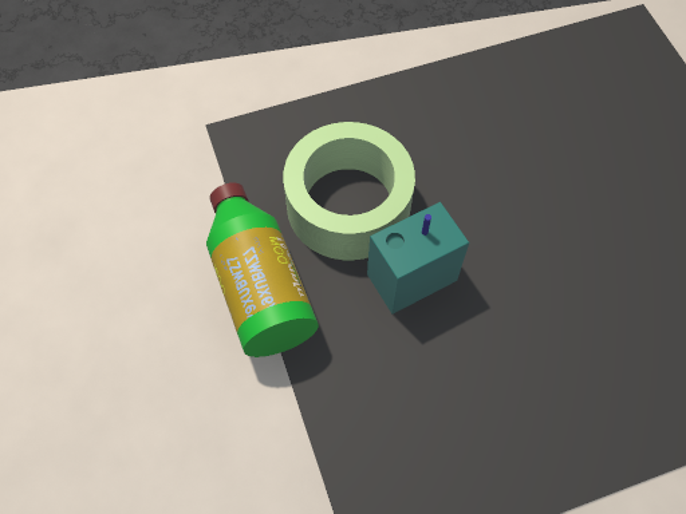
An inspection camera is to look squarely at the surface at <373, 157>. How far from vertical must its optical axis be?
90 deg

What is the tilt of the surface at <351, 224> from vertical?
90 deg

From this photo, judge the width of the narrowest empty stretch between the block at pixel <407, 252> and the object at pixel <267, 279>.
0.058 metres

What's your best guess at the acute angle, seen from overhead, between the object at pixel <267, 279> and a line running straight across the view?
69 deg

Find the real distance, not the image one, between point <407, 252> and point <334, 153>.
0.137 metres

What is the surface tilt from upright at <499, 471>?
90 deg

